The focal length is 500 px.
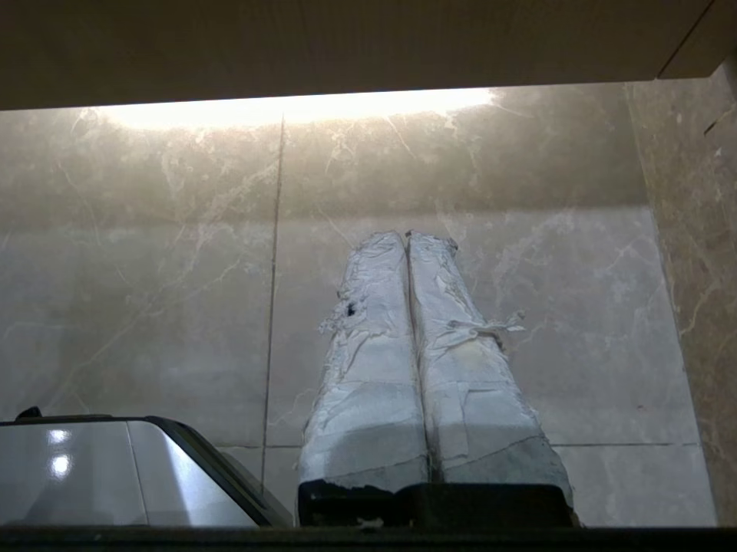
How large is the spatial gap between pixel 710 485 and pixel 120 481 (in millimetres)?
671

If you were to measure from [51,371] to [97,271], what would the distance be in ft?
0.517

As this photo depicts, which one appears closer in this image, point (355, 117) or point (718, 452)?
point (718, 452)

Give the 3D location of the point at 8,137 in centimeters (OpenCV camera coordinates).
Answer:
(-61.4, -23.6, 83.1)

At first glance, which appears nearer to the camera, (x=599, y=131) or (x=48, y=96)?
(x=48, y=96)

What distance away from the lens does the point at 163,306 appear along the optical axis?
72.4 cm

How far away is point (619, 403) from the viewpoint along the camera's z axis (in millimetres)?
641

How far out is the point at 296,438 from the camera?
2.160 ft

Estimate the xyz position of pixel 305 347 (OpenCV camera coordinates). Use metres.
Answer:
(-0.088, 0.100, 0.694)

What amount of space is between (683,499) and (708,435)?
0.085 m

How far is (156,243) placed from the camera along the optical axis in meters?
0.757

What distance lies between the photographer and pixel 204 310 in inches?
28.33

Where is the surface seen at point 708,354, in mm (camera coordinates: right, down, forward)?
(416, 96, 607)

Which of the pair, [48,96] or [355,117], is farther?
[355,117]

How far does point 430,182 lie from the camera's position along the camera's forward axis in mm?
770

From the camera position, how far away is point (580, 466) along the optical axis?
0.626m

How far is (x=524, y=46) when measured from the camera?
0.525 m

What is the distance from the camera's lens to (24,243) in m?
0.768

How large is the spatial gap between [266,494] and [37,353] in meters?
0.395

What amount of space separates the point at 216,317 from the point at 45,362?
256 mm

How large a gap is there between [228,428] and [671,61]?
0.699m
